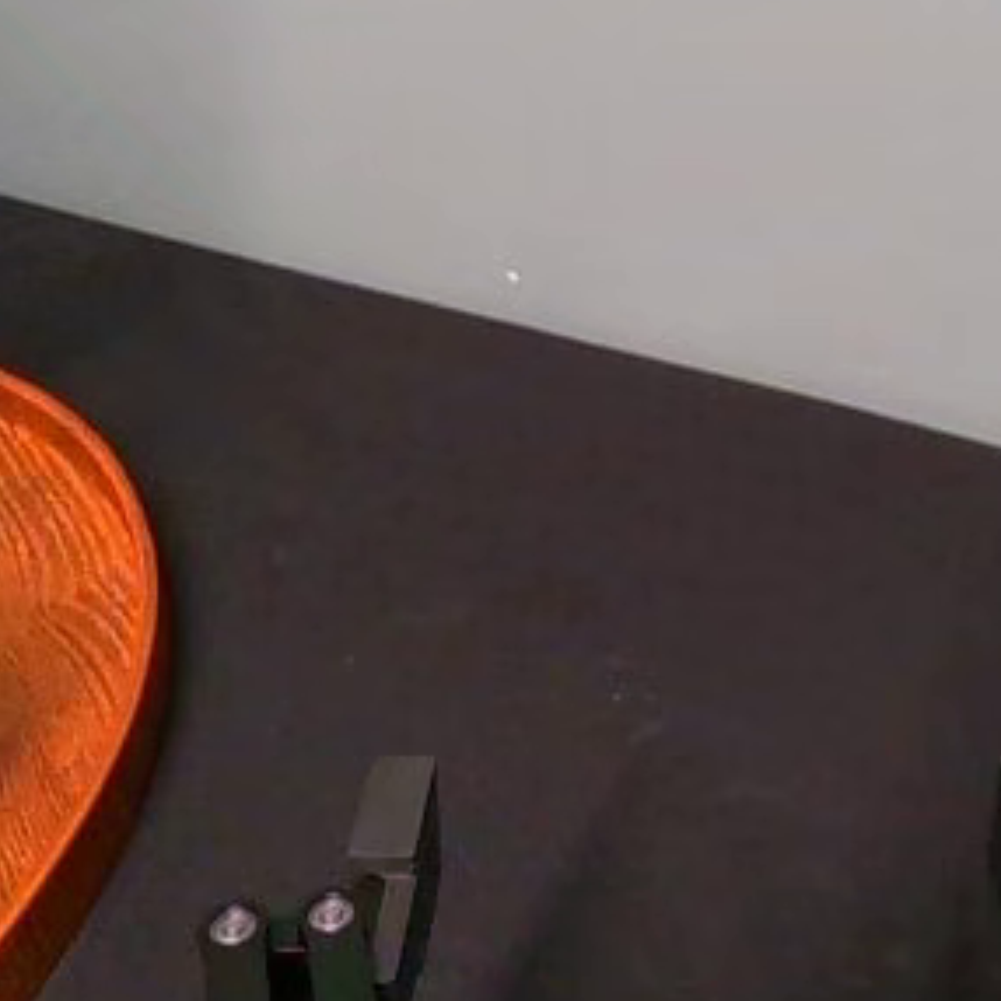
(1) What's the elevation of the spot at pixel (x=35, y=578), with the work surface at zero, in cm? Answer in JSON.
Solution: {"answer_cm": 0.0}
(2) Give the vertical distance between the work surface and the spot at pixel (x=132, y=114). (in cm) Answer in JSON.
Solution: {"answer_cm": 4.4}
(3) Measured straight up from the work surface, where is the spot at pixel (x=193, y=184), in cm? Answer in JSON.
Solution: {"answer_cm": 2.1}
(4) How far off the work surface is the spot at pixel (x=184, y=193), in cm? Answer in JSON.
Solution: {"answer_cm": 1.7}
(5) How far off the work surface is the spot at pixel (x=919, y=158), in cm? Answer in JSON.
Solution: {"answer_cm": 8.2}
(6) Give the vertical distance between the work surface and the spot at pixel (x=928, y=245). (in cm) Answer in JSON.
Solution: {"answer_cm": 5.6}
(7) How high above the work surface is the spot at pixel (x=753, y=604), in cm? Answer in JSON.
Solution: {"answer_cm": 0.0}
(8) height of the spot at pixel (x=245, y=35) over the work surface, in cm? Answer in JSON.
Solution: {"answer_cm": 8.3}
